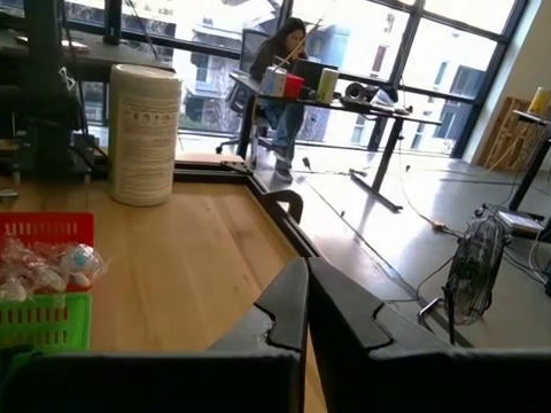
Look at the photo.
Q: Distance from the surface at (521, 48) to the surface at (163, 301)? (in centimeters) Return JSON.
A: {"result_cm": 517.0}
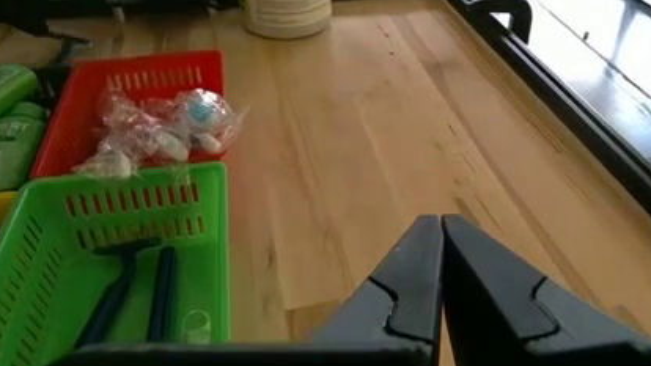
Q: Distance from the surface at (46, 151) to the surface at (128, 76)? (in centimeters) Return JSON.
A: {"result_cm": 11.9}
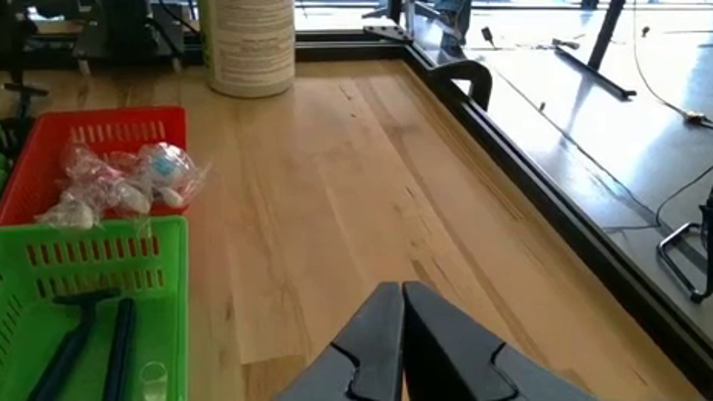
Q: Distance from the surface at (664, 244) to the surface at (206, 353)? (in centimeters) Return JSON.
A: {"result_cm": 188.1}
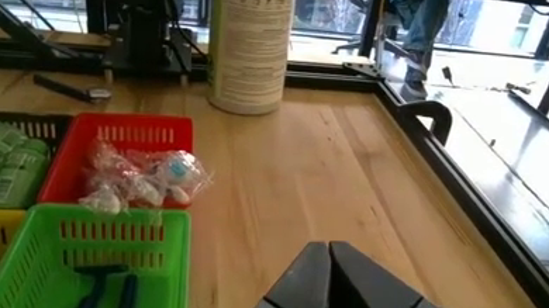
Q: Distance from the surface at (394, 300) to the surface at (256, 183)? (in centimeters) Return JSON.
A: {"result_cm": 42.1}
